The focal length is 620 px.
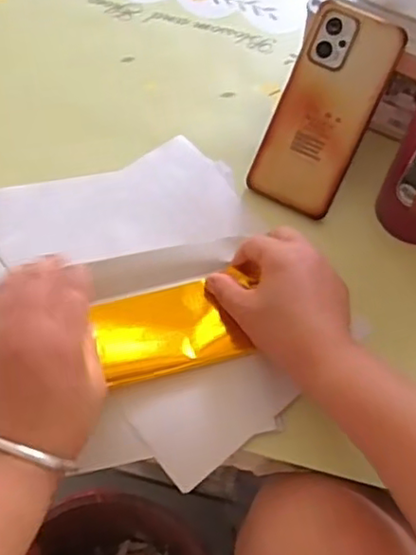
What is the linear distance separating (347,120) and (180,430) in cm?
27.6

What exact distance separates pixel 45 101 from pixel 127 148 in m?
0.092

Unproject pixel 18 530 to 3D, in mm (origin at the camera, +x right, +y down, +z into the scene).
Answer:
(-105, 141, 354)

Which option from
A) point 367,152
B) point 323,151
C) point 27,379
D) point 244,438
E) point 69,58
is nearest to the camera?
point 27,379

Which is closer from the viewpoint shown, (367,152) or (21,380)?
(21,380)

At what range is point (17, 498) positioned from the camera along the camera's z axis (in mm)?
359

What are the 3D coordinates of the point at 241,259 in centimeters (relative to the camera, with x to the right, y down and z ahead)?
(2.5, -1.3, 46.7)

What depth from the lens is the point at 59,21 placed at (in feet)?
2.092

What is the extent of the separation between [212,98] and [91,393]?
32.7 centimetres

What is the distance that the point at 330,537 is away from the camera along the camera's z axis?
15.94 inches

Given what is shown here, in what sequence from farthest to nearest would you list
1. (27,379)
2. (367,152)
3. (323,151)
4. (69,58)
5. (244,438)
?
(69,58) > (367,152) > (323,151) > (244,438) > (27,379)

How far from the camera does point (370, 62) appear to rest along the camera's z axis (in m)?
0.483

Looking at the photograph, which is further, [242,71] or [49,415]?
[242,71]

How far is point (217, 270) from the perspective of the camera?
48.6 cm

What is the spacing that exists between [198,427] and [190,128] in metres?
0.287

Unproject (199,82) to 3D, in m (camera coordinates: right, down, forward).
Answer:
(-0.008, -0.189, 0.603)

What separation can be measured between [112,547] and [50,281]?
0.473 metres

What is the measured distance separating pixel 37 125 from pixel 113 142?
0.072 metres

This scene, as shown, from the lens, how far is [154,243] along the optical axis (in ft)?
1.694

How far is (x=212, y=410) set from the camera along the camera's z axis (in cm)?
44.7

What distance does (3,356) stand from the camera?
1.232 ft

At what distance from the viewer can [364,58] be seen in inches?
19.05

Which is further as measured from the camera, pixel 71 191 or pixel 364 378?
pixel 71 191
